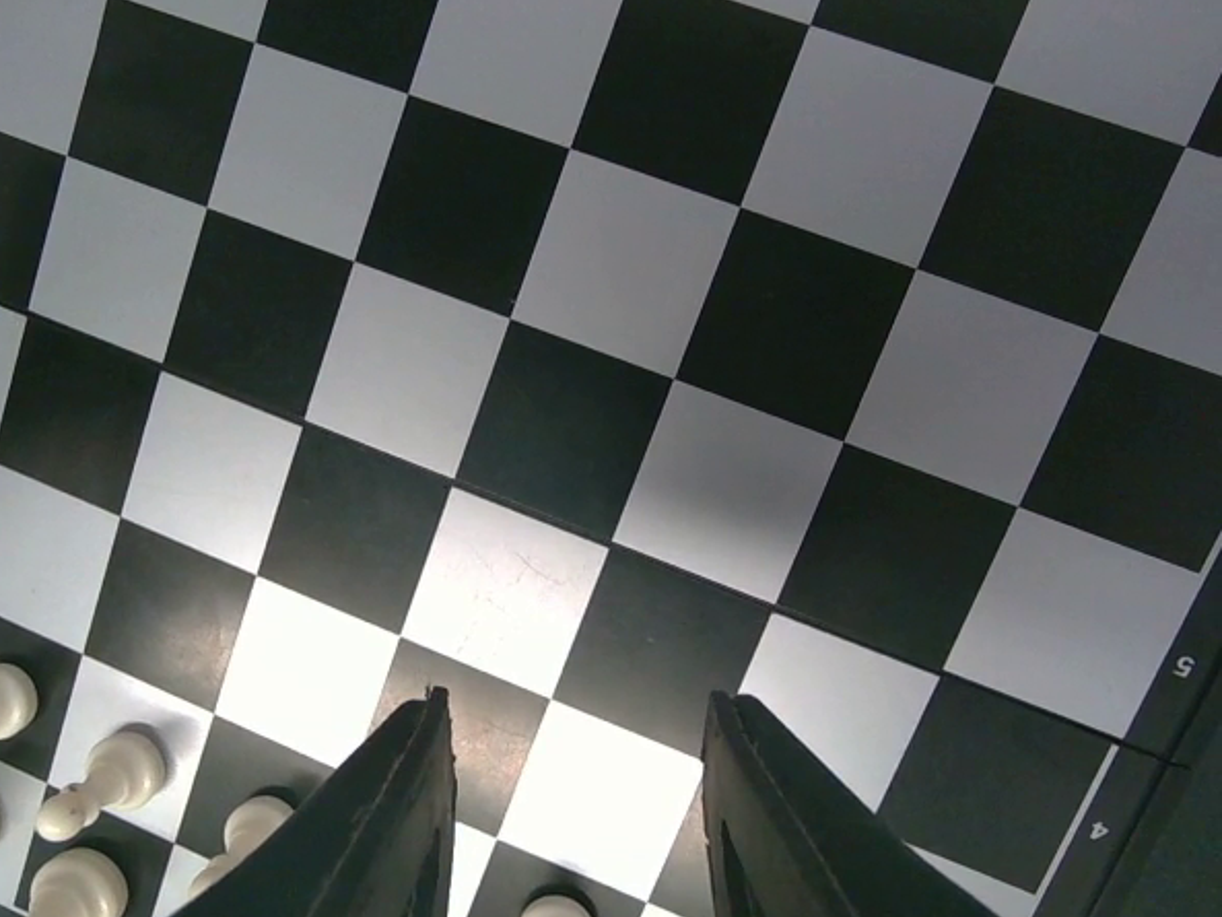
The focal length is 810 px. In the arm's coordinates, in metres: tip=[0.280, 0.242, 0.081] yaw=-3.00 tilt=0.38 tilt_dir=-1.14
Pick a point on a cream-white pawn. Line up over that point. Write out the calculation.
Cream-white pawn: pixel (79, 889)
Going straight down, the gripper lands at: (610, 614)
Offset right in the image ≈ -0.110 m
Offset up in the image ≈ -0.060 m
Image right, in the arm's axes = (cos(yaw), sin(yaw)) = (cos(-3.00), sin(-3.00)) = (-0.990, -0.141)
Image up, in the arm's axes = (-sin(yaw), cos(yaw)) = (0.141, -0.990)
Move = offset right × image right + offset up × image up = -0.110 × (-0.990, -0.141) + (-0.060) × (0.141, -0.990) = (0.100, 0.075) m
New position = tip + move = (0.280, 0.242) + (0.100, 0.075) = (0.380, 0.317) m
Length of the move = √(0.100² + 0.075²) = 0.125 m
Lined up before moving (within 0.02 m)? 0.125 ≥ 0.02, so no
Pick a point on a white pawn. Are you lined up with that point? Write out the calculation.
White pawn: pixel (124, 765)
Going straight down, the gripper lands at: (610, 614)
Offset right in the image ≈ -0.098 m
Offset up in the image ≈ -0.034 m
Image right, in the arm's axes = (cos(yaw), sin(yaw)) = (cos(-3.00), sin(-3.00)) = (-0.990, -0.141)
Image up, in the arm's axes = (-sin(yaw), cos(yaw)) = (0.141, -0.990)
Move = offset right × image right + offset up × image up = -0.098 × (-0.990, -0.141) + (-0.034) × (0.141, -0.990) = (0.092, 0.047) m
New position = tip + move = (0.280, 0.242) + (0.092, 0.047) = (0.372, 0.289) m
Length of the move = √(0.092² + 0.047²) = 0.103 m
Lined up (within 0.02 m)? 0.103 ≥ 0.02, so no
